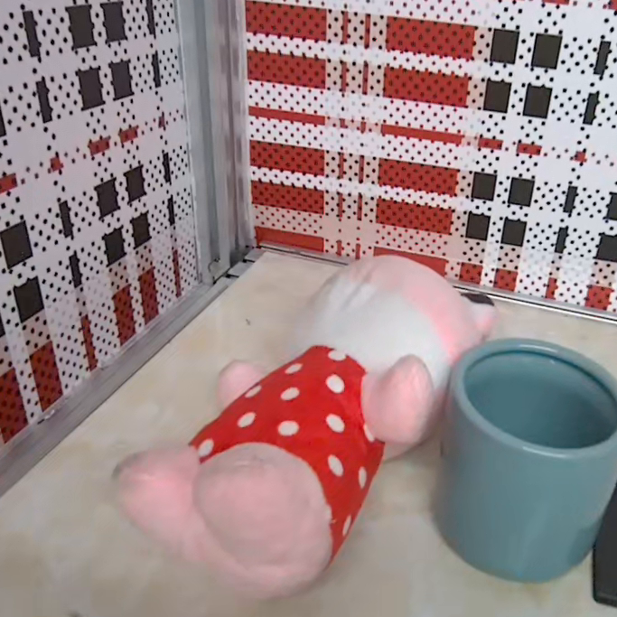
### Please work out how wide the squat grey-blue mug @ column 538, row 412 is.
Roughly 0.070 m

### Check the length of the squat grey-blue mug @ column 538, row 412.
Roughly 0.100 m

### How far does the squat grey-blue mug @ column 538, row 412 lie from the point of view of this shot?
Roughly 0.293 m

